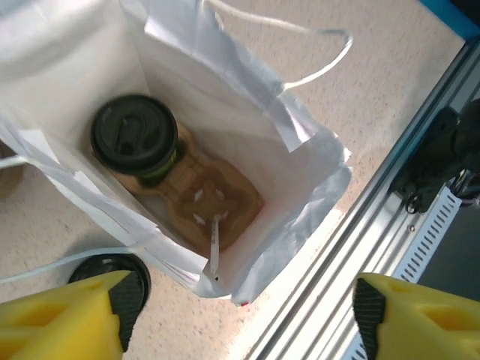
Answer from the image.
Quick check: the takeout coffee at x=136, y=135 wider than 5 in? No
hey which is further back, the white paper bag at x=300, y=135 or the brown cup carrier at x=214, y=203 The brown cup carrier is further.
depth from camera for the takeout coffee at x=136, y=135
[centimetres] I'd say 30 cm.
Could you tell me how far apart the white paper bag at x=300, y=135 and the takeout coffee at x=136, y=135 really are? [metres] I get 0.18 m.
